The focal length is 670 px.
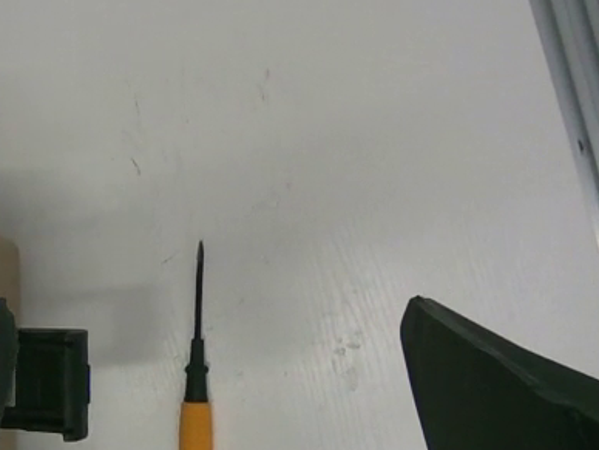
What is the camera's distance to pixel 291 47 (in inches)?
18.35

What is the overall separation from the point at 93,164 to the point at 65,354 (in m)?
0.187

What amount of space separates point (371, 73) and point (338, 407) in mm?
227

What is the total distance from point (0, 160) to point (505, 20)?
1.190 ft

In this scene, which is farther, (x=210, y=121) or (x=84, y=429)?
(x=210, y=121)

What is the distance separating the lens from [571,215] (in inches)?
18.56

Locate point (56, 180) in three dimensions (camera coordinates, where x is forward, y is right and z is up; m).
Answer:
(0.446, -0.169, 0.031)

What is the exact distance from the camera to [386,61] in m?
0.470

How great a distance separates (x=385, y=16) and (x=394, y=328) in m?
0.214

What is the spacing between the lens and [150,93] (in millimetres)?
456

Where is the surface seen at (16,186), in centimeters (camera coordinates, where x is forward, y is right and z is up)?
(44.4, -19.8, 2.7)

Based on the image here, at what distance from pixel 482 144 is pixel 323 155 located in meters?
0.108

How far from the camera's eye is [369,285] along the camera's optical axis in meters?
0.458

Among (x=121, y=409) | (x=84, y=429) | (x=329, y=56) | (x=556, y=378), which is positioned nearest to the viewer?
(x=556, y=378)

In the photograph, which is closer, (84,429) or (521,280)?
(84,429)

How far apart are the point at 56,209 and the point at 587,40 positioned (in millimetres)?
398

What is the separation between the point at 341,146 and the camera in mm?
463

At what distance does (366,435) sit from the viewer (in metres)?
0.450

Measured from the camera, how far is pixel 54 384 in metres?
0.298

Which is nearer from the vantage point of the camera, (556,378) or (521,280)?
(556,378)

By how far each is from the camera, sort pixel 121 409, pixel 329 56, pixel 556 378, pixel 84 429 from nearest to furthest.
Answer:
pixel 556 378, pixel 84 429, pixel 121 409, pixel 329 56

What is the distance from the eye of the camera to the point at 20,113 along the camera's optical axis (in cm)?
44.8

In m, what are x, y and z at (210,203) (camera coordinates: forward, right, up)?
(0.453, -0.062, 0.015)
